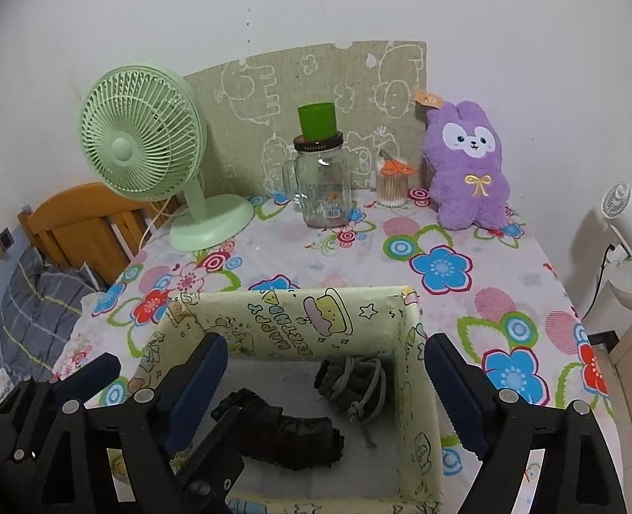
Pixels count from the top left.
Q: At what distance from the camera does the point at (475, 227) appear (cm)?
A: I'd say 39.6 cm.
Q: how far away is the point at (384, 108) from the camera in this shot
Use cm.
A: It's roughly 44.0 cm from the lens.
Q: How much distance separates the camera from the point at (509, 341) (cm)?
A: It's roughly 23.8 cm from the lens.
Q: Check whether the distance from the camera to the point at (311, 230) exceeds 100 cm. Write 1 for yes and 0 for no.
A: 0
